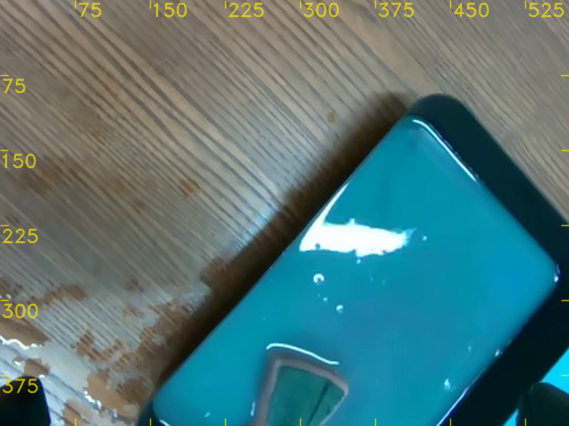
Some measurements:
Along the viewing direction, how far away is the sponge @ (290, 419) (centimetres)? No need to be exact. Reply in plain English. 29 centimeters.
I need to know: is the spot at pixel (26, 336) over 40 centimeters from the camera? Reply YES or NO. NO
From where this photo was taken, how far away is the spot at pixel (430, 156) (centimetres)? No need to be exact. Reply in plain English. The camera is 32 centimeters from the spot at pixel (430, 156).
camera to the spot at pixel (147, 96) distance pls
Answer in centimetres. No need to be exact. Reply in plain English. That's 29 centimeters.
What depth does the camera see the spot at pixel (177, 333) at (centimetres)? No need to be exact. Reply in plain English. 30 centimeters or so.
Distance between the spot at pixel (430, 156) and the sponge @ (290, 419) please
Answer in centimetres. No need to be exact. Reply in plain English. It comes to 19 centimeters.
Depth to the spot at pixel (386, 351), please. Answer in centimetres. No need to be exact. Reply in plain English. Estimated at 32 centimeters.
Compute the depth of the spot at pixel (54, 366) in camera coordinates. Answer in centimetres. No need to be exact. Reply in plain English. 29 centimeters or so.
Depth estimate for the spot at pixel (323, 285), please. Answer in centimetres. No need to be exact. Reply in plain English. Estimated at 31 centimeters.
